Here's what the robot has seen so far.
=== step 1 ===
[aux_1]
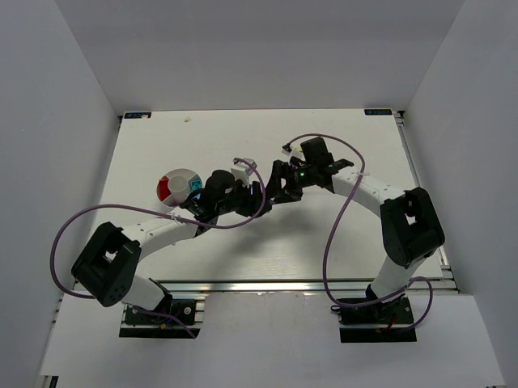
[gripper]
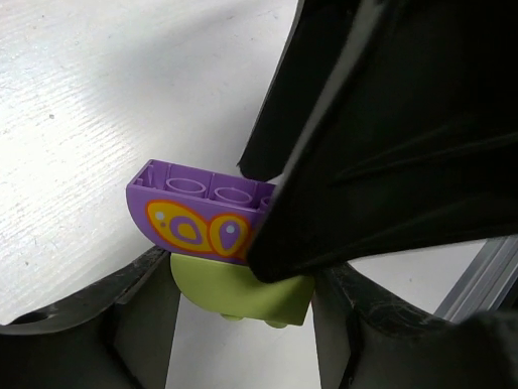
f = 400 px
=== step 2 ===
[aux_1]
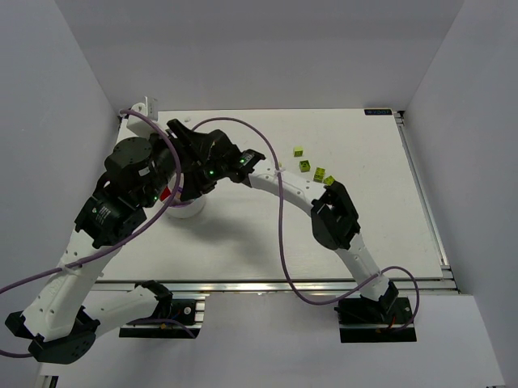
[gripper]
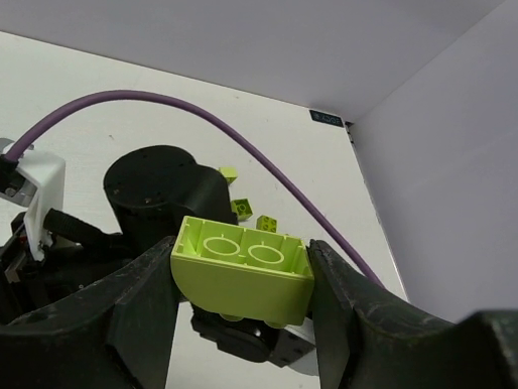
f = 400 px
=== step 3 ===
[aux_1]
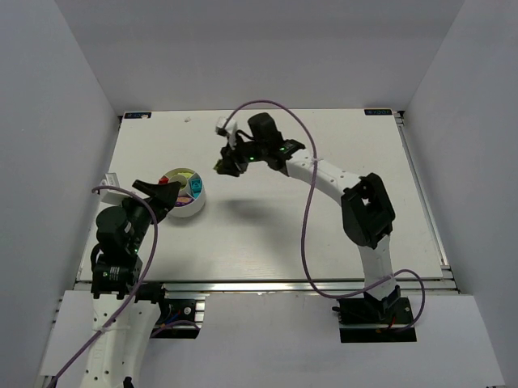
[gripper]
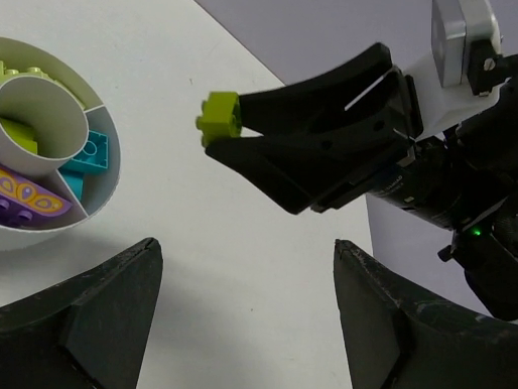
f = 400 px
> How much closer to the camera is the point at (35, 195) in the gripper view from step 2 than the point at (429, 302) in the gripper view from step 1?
9.9 centimetres.
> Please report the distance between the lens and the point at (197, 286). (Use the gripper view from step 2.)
About 12.8 centimetres.
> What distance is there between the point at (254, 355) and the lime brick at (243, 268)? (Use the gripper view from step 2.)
About 15.3 centimetres.
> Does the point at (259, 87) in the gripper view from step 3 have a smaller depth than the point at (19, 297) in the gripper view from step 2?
No.
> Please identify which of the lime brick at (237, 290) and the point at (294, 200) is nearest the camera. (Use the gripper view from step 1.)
The point at (294, 200).
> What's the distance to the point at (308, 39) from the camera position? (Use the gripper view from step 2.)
About 77.5 centimetres.
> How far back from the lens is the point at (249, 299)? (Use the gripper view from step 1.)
About 12.9 centimetres.
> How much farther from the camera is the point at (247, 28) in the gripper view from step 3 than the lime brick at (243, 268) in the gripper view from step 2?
59.8 centimetres.
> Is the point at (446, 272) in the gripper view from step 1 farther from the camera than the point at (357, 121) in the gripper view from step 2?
No.
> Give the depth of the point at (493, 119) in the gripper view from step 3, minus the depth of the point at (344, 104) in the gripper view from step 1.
16.8 centimetres.
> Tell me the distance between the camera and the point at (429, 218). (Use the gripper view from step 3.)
About 29.6 centimetres.
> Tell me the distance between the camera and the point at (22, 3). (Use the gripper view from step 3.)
About 41.4 centimetres.
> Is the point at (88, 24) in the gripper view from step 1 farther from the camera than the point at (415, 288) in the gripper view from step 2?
No.
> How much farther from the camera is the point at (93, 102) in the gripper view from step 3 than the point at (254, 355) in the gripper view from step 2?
8.4 centimetres.
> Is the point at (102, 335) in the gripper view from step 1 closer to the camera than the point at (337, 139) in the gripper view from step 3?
Yes.
